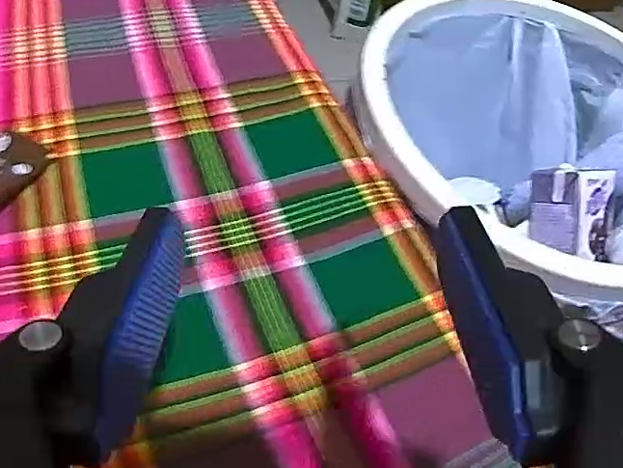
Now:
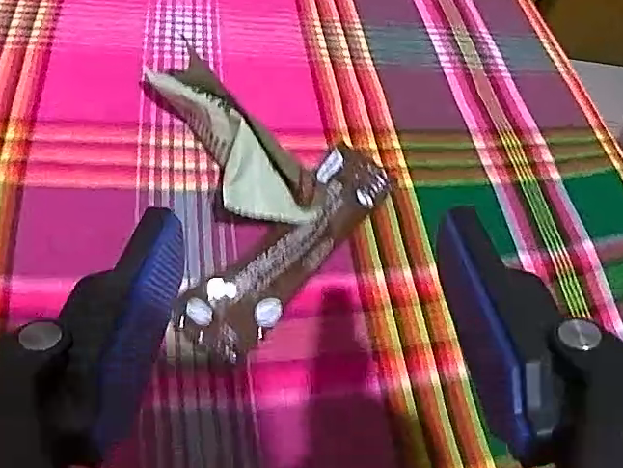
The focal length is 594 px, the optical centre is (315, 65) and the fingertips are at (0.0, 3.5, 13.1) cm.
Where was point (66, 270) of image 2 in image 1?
out of view
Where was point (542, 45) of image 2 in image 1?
[251, 8]
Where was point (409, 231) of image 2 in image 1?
[69, 192]
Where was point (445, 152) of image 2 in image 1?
[119, 121]
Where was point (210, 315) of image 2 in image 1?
out of view
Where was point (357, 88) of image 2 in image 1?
[45, 80]
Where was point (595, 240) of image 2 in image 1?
[274, 179]
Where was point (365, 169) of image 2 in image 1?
[29, 146]
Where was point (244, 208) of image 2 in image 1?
out of view
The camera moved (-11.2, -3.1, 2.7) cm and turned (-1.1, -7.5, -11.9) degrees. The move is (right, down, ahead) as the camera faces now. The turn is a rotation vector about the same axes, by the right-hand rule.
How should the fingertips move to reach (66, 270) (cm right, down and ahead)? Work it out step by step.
Same point in image 1: out of view, so can't triangulate
Depth ≈ 16.1 cm
Right of the camera ≈ -7.5 cm
Down from the camera ≈ 6.2 cm
From the fingertips = (right, down, depth) - fingertips = (-7.5, 6.2, 16.1) - (0.0, 3.5, 13.1) = (-7.5, 2.7, 3.0) cm
Between the fingers? no
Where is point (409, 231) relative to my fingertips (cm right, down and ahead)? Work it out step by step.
Same point in image 1: (69, 192)
Lens distortion: too large to triangulate
Depth ≈ 20.6 cm
Right of the camera ≈ 3.4 cm
Down from the camera ≈ 6.0 cm
From the fingertips = (right, down, depth) - fingertips = (3.4, 6.0, 20.6) - (0.0, 3.5, 13.1) = (3.4, 2.5, 7.5) cm
Between the fingers? no
